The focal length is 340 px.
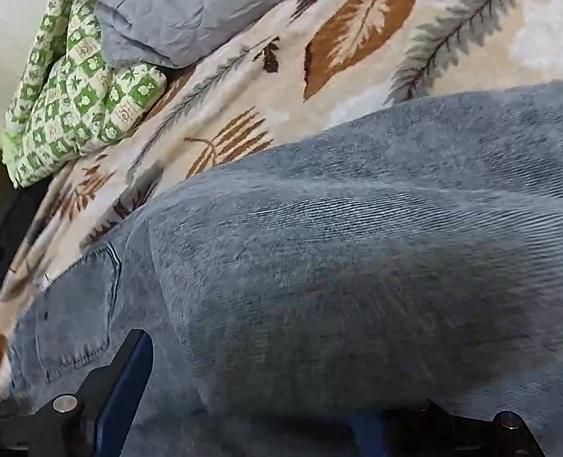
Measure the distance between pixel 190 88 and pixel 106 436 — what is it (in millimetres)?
459

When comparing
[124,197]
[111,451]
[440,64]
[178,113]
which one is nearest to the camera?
[111,451]

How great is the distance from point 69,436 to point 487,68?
0.281m

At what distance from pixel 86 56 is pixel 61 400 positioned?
1.822ft

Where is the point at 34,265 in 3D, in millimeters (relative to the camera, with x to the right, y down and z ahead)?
(-414, 58, 465)

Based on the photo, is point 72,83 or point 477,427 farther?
point 72,83

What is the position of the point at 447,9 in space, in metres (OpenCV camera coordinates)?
(0.153, -0.193, 0.231)

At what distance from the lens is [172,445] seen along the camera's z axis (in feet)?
0.517

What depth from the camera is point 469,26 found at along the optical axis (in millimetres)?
210

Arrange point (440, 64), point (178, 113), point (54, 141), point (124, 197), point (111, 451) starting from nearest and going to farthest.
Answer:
point (111, 451) → point (440, 64) → point (124, 197) → point (178, 113) → point (54, 141)

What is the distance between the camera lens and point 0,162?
854 mm

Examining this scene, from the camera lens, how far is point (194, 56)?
0.461 metres

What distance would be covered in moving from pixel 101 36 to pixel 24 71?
0.782 ft

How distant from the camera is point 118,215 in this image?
1.208 ft

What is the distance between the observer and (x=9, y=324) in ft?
1.440

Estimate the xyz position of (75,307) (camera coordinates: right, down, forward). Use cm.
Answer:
(-17.3, 6.7, 24.7)

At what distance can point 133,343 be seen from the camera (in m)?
0.103

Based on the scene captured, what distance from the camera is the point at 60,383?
21.4 centimetres

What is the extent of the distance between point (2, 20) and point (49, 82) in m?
0.464

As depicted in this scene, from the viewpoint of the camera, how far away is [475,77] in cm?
18.8

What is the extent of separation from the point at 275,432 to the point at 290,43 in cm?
34.4

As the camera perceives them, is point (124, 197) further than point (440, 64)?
Yes
